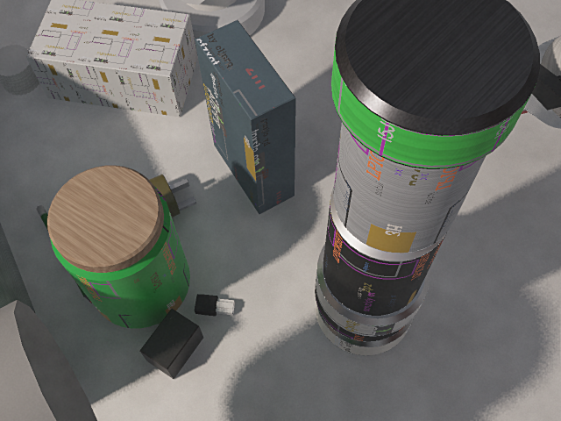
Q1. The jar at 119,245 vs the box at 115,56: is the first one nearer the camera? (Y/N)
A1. Y

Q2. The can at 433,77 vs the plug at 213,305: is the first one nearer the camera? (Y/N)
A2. Y

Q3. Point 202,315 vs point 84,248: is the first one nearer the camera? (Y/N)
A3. N

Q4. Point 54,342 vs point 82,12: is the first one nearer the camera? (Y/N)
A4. Y

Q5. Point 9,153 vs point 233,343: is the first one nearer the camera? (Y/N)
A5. N

